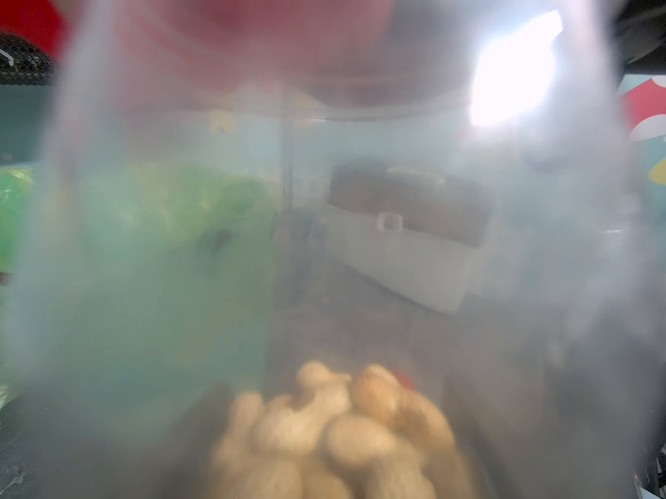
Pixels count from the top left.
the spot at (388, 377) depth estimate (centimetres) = 16
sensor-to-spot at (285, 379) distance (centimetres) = 19
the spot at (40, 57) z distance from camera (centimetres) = 27
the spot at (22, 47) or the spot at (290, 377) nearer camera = spot at (290, 377)
